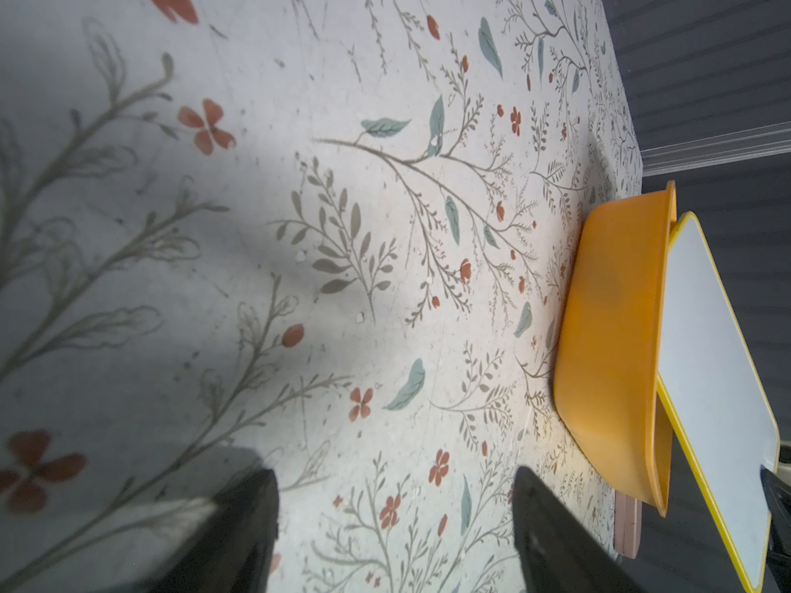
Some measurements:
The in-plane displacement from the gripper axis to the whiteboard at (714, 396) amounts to 30 centimetres right and 13 centimetres down.
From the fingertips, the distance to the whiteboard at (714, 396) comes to 37 centimetres.
